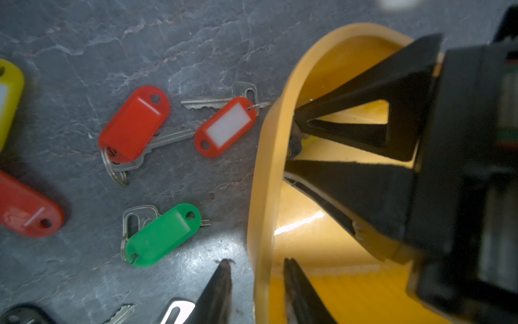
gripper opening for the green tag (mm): 22
